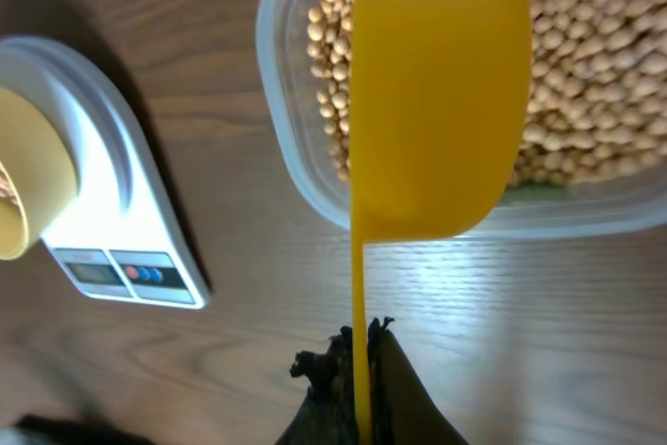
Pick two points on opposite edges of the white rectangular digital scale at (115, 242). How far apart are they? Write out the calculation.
Actual span ≈ 21.7 cm
Edge pixels: (18, 37), (152, 303)
Apparent span = sqrt((152 - 18)^2 + (303 - 37)^2) = 298 px
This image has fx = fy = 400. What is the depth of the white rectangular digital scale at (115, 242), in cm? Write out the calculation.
Depth = focal length * actual span / apparent span = 400 * 21.7 / 298 = 29.1 cm
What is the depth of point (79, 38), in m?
0.270
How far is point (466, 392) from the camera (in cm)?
29.4
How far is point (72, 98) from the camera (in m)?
0.246
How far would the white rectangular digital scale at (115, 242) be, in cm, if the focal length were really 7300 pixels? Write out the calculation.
Depth = focal length * actual span / apparent span = 7300 * 21.7 / 298 = 531.6 cm
